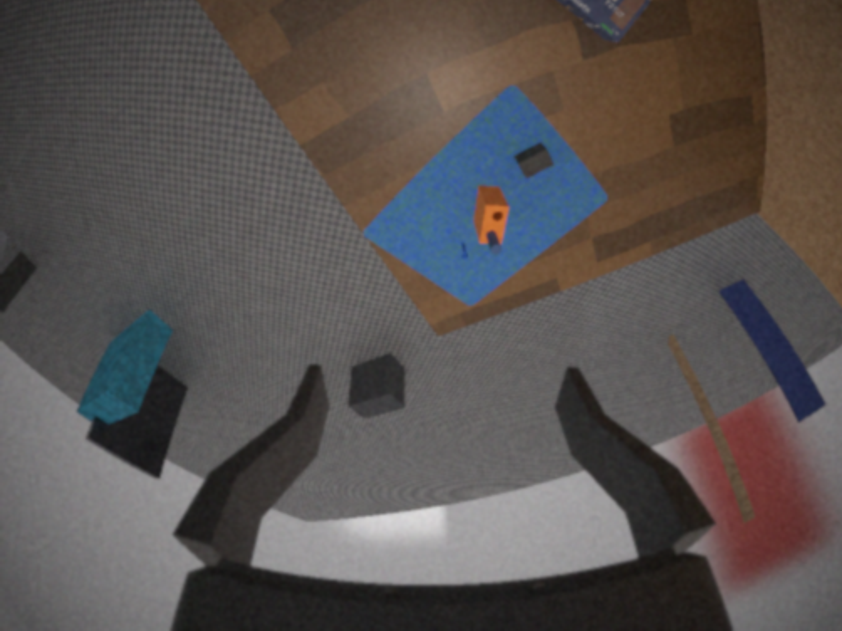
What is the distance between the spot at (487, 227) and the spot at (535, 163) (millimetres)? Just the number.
109

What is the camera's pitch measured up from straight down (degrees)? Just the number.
46

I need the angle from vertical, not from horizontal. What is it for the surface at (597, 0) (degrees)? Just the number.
90

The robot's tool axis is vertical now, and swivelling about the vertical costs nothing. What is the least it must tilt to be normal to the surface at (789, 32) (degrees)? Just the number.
90

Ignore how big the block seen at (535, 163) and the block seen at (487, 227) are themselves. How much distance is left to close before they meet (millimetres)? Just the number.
39

